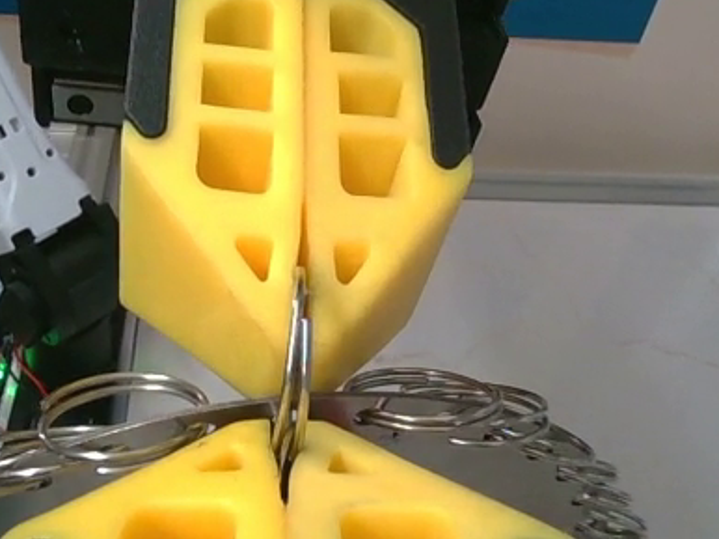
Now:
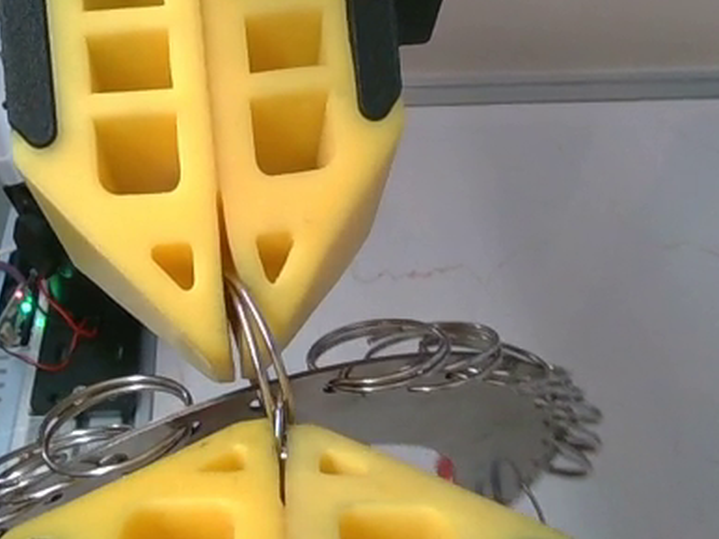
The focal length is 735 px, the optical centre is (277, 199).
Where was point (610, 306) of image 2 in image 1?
[568, 400]
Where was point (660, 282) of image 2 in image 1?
[616, 378]
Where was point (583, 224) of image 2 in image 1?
[545, 319]
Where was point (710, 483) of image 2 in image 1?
out of view
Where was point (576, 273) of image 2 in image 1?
[537, 365]
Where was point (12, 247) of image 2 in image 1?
out of view
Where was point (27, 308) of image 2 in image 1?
out of view
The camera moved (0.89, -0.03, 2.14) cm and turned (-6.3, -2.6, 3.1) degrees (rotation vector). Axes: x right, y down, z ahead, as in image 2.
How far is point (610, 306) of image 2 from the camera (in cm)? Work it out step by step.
In image 1: (568, 400)
Lens distortion: small
Without the rotation = (568, 400) rotated by (6.3, 2.6, -3.1) degrees = (609, 302)
Disparity in y = 302 - 306 = -4 px, too small to triangulate
Depth by eye ≈ 54.5 cm
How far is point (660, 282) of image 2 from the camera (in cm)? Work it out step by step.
In image 1: (616, 378)
Lens distortion: small
Without the rotation = (616, 378) rotated by (6.3, 2.6, -3.1) degrees = (657, 278)
Disparity in y = 278 - 282 = -4 px, too small to triangulate
Depth by eye ≈ 56.0 cm
